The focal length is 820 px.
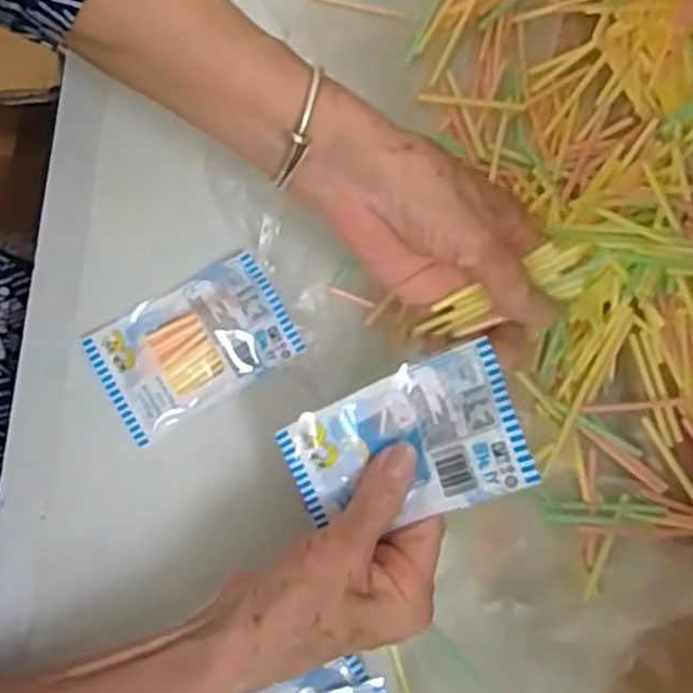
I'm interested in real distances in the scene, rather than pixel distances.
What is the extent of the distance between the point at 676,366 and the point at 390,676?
0.748 feet

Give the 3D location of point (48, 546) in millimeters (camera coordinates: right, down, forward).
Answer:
(-148, 99, 394)

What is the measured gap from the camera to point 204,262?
0.456 m

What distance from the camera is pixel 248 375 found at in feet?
1.454

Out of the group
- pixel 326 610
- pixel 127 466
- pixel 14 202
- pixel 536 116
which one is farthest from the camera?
pixel 14 202

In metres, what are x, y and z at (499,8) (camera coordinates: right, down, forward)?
(0.091, -0.207, 0.518)

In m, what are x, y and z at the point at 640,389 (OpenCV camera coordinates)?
(0.160, 0.023, 0.488)

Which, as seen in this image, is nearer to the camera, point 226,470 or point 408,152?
point 408,152

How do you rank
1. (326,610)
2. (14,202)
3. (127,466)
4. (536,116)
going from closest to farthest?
(326,610) < (127,466) < (536,116) < (14,202)

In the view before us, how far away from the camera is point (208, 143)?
45.5 centimetres

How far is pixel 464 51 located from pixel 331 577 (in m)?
0.335

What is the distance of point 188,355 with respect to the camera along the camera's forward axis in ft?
1.426

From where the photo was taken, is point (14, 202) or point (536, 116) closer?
point (536, 116)

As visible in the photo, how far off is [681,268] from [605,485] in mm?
126

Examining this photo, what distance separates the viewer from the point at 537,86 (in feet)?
1.751

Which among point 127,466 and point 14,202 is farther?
point 14,202

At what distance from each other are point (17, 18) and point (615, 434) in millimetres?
383

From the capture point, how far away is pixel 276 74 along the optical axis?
0.357 meters

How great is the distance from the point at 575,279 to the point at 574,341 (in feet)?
0.271

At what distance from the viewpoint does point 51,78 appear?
0.509 meters

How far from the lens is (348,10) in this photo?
0.508m

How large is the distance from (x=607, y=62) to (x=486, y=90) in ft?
0.241

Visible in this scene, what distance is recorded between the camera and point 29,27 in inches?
14.92
